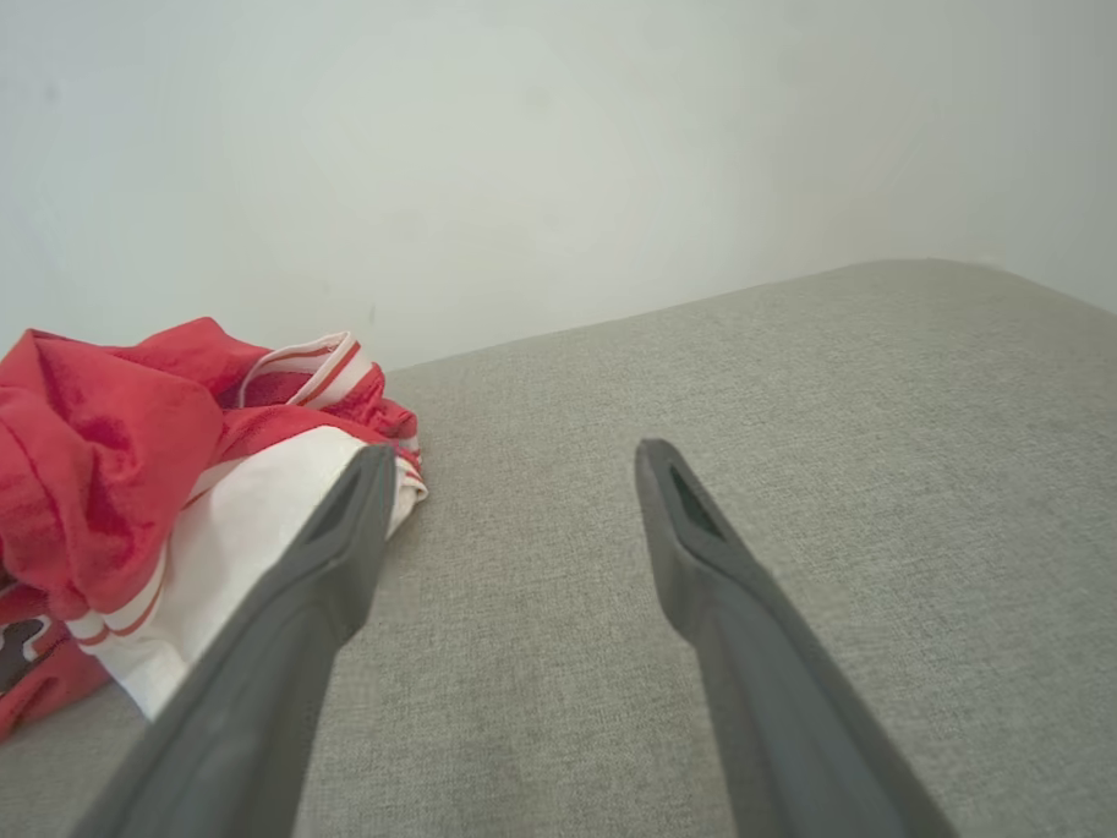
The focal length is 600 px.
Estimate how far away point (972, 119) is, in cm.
52.0
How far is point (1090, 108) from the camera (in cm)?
51.6
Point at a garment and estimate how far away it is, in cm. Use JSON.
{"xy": [5, 554], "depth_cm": 16.3}
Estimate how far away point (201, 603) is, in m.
0.214
